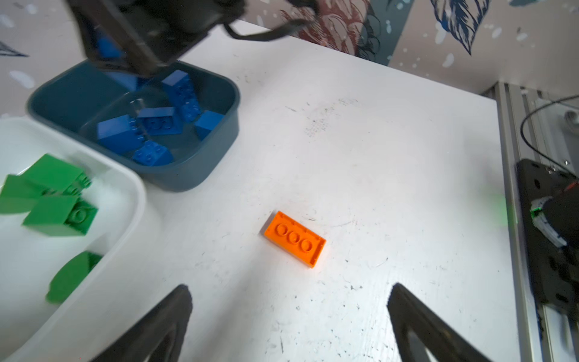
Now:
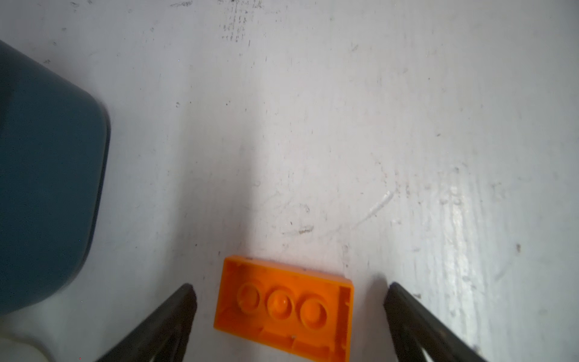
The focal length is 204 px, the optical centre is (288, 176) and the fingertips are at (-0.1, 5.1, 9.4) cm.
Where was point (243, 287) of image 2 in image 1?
[281, 224]
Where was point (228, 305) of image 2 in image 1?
[272, 228]
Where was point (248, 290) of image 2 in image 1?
[283, 226]
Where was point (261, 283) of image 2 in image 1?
[289, 226]
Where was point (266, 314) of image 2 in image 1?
[287, 238]
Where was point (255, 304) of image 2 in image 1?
[284, 233]
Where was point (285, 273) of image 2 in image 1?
[300, 227]
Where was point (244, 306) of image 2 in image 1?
[279, 231]
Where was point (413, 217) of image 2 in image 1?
[354, 233]
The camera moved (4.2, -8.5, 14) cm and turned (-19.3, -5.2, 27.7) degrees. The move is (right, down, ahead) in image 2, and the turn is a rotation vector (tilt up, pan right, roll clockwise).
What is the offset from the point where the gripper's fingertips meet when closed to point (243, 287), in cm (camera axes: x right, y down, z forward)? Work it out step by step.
Same point in image 1: (281, 224)
Lens distortion: small
With the camera's turn undone = (281, 224) rotated by (19.3, 5.2, -27.7) degrees = (305, 150)
Parallax in y = 150 - 287 = -137 px
Pixels from centre = 150 - 176 = -26 px
Depth = (focal length · move down - pixels from centre · move ahead) / parallax = (204 · (-8.5) - (-26) · 14) / (-137) = (-1734 - (-364)) / (-137) = -1370 / (-137) = 10.0 cm
Right of the camera ≈ -2.2 cm
Down from the camera ≈ 5.1 cm
Offset = (right, down, depth) - fingertips = (-2.2, 5.1, 10.0) - (-0.1, 5.1, 9.4) = (-2.1, 0.0, 0.6) cm
Would the fingertips close on that exact spot? maybe
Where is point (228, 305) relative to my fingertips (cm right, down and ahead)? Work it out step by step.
Same point in image 1: (272, 228)
Lens distortion: small
With the camera's turn undone = (272, 228) rotated by (19.3, 5.2, -27.7) degrees = (299, 158)
Parallax in y = 158 - 305 = -147 px
Pixels from centre = 158 - 176 = -18 px
Depth = (focal length · move down - pixels from centre · move ahead) / parallax = (204 · (-8.5) - (-18) · 14) / (-147) = (-1734 - (-252)) / (-147) = -1482 / (-147) = 10.1 cm
Right of the camera ≈ -3.0 cm
Down from the camera ≈ 6.0 cm
Offset = (right, down, depth) - fingertips = (-3.0, 6.0, 10.1) - (-0.1, 5.1, 9.4) = (-2.9, 0.9, 0.7) cm
Would the fingertips close on that exact spot? maybe
